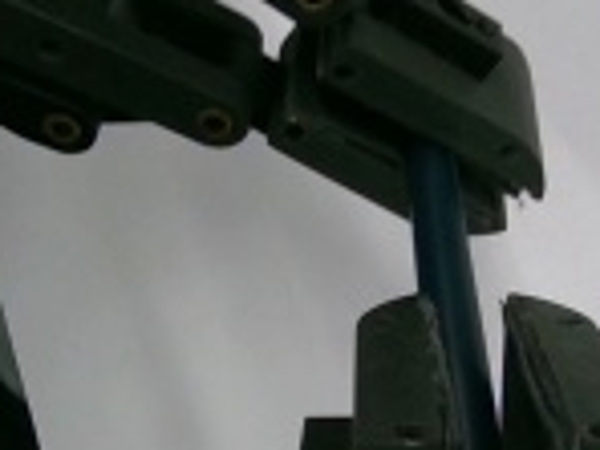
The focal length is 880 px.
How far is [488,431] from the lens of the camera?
92 mm

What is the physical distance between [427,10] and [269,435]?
102 mm

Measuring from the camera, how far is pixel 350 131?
0.13m

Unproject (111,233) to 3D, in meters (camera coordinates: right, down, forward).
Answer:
(-0.045, 0.002, 0.218)

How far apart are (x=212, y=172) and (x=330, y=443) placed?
13.6 centimetres

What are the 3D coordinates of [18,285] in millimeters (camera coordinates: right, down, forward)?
(-68, 15, 221)

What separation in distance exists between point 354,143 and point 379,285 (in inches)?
2.67

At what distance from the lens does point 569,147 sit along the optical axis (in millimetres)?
189

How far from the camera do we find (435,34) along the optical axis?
0.419 feet

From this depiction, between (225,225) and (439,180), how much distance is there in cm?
9.0

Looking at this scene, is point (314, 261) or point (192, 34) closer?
point (192, 34)

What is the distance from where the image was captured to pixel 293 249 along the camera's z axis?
202 millimetres

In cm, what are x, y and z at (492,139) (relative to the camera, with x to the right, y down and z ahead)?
(2.8, -1.2, 12.8)

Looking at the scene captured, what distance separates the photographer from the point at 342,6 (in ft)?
0.38

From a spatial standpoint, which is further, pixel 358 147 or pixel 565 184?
pixel 565 184

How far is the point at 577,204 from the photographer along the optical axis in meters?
0.18

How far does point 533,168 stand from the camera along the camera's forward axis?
5.20 inches

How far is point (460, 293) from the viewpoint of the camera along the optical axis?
0.316 ft

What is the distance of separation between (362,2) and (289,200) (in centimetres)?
8.8

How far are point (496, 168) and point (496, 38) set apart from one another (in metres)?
0.02
